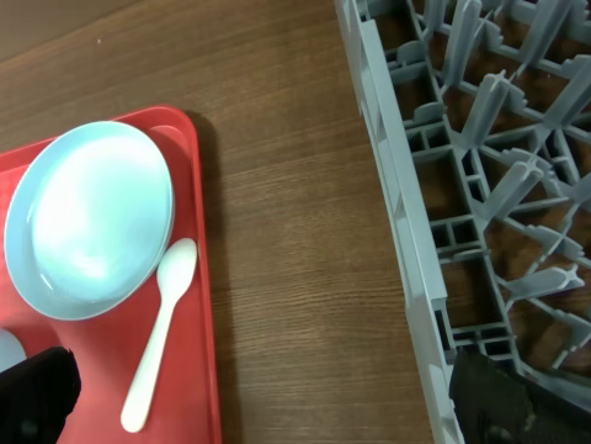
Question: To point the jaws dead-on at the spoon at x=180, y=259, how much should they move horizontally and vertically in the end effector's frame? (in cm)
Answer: 6.8 centimeters left; 9.5 centimeters down.

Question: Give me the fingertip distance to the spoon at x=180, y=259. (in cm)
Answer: Around 24.4 centimeters.

